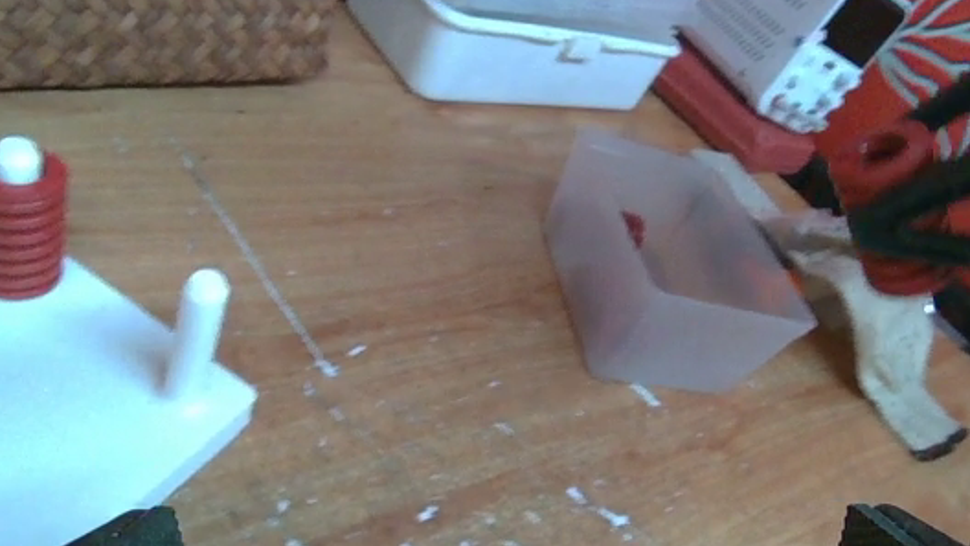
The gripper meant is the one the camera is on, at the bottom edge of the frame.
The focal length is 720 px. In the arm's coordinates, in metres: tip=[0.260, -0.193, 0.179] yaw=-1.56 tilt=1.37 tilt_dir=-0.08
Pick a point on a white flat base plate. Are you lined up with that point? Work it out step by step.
White flat base plate: at (15, 410)
Going straight down, the gripper lands: below the image
Error right in the image: about -0.114 m
Error up in the image: about 0.103 m
Image right, in the arm's axes = (cos(yaw), sin(yaw)) = (cos(-1.56), sin(-1.56)) = (0.011, -1.000)
Image up, in the arm's axes = (-sin(yaw), cos(yaw)) = (1.000, 0.011)
Move = error right * image right + error up * image up = -0.114 * (0.011, -1.000) + 0.103 * (1.000, 0.011) = (0.102, 0.115) m
Goal = tip + move = (0.260, -0.193) + (0.102, 0.115) = (0.362, -0.078) m
Distance to move = sqrt(0.102^2 + 0.115^2) = 0.154 m
Lined up (within 0.02 m)? 0.154 >= 0.02, so no
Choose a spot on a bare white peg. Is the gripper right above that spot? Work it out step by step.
Bare white peg: at (191, 328)
Going straight down, the gripper lands: below the image
Error right in the image: about -0.069 m
Error up in the image: about 0.119 m
Image right, in the arm's axes = (cos(yaw), sin(yaw)) = (cos(-1.56), sin(-1.56)) = (0.011, -1.000)
Image up, in the arm's axes = (-sin(yaw), cos(yaw)) = (1.000, 0.011)
Move = error right * image right + error up * image up = -0.069 * (0.011, -1.000) + 0.119 * (1.000, 0.011) = (0.118, 0.070) m
Goal = tip + move = (0.260, -0.193) + (0.118, 0.070) = (0.378, -0.123) m
Distance to move = sqrt(0.118^2 + 0.070^2) = 0.137 m
Lined up (within 0.02 m)? 0.137 >= 0.02, so no
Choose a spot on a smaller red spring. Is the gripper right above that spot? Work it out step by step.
Smaller red spring: at (15, 219)
Going straight down, the gripper lands: below the image
Error right in the image: about -0.135 m
Error up in the image: about 0.145 m
Image right, in the arm's axes = (cos(yaw), sin(yaw)) = (cos(-1.56), sin(-1.56)) = (0.011, -1.000)
Image up, in the arm's axes = (-sin(yaw), cos(yaw)) = (1.000, 0.011)
Move = error right * image right + error up * image up = -0.135 * (0.011, -1.000) + 0.145 * (1.000, 0.011) = (0.144, 0.137) m
Goal = tip + move = (0.260, -0.193) + (0.144, 0.137) = (0.404, -0.056) m
Distance to move = sqrt(0.144^2 + 0.137^2) = 0.199 m
Lined up (within 0.02 m)? 0.199 >= 0.02, so no
